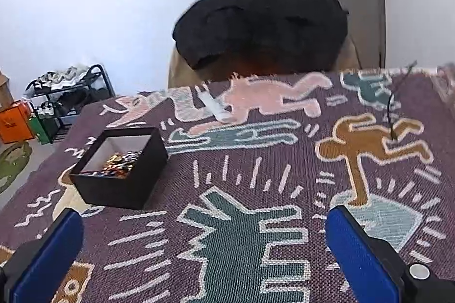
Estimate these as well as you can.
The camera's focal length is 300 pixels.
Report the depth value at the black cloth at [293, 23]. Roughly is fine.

73 cm.

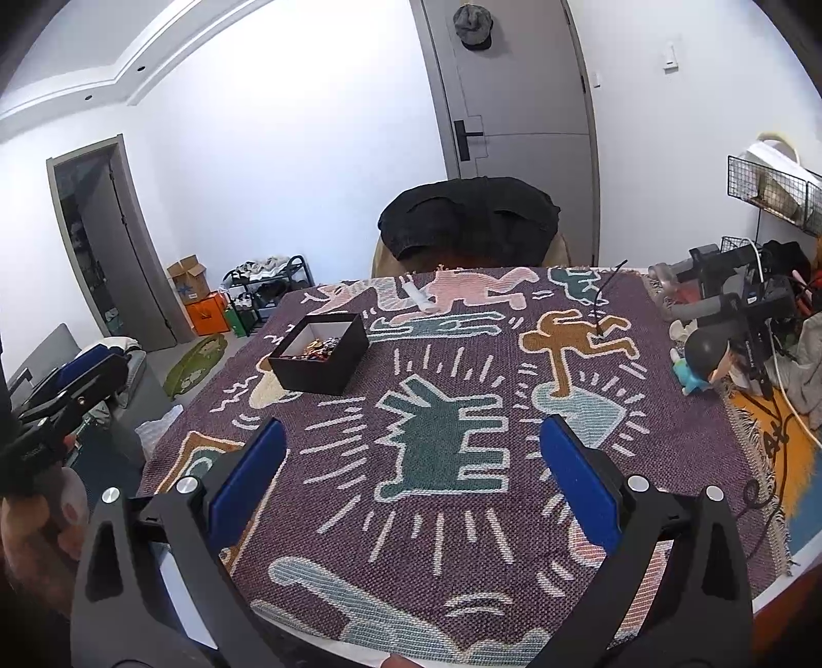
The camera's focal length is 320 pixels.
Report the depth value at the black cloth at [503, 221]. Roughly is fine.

74 cm.

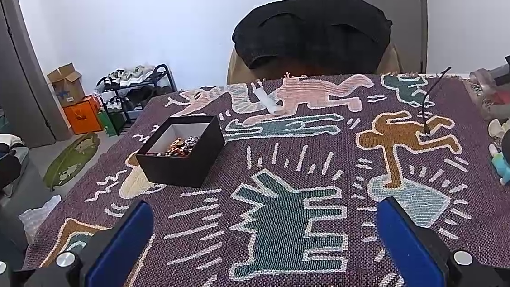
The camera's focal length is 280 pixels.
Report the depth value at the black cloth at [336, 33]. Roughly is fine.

76 cm.

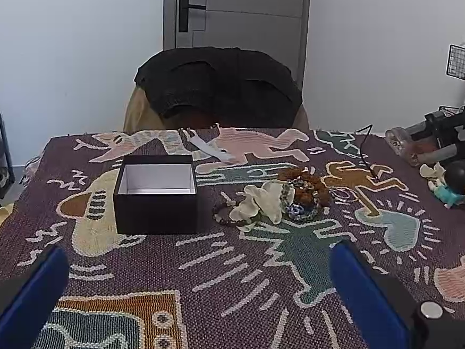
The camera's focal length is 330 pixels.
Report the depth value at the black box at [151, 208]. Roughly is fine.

39 cm.

